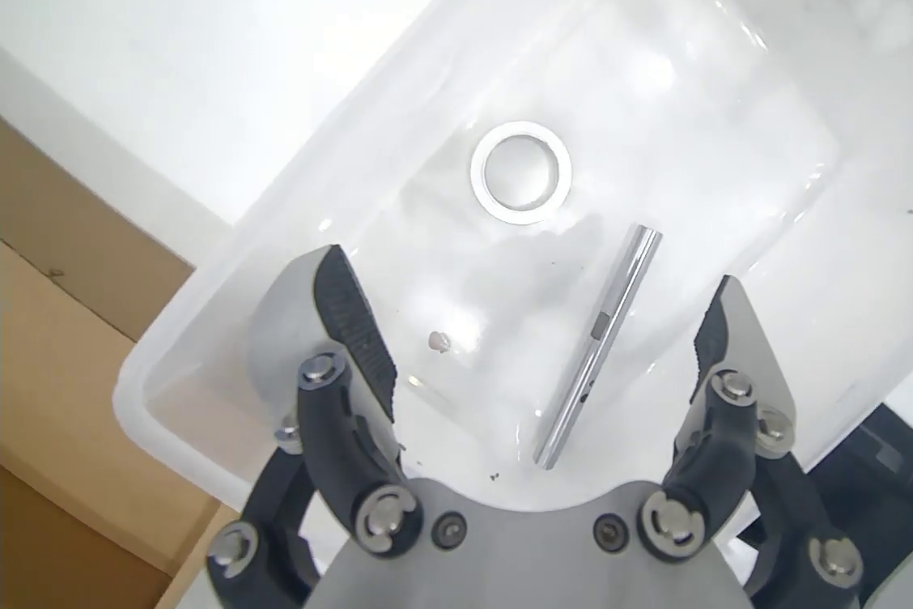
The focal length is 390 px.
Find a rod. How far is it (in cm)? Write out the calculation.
Position in the image: (597, 342)
Edges: (541, 466), (649, 227)
Apparent size = √((649 − 541)² + (466 − 227)²) = 262 px
True size ≈ 15.7 cm
Depth = focal length × true size / apparent size = 390 × 15.7 / 262 = 23.4 cm
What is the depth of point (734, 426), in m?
0.077
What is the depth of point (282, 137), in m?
0.190
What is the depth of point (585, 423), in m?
0.241
